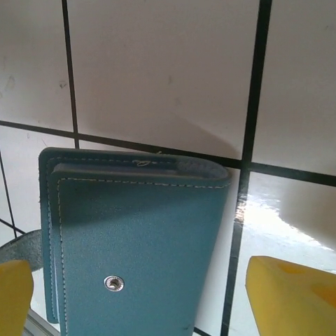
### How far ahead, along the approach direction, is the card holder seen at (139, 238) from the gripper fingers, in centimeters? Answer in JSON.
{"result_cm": 2.1}

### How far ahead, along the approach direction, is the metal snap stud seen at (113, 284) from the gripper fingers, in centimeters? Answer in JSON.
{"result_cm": 2.1}

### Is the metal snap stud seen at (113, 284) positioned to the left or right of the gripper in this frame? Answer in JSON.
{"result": "left"}

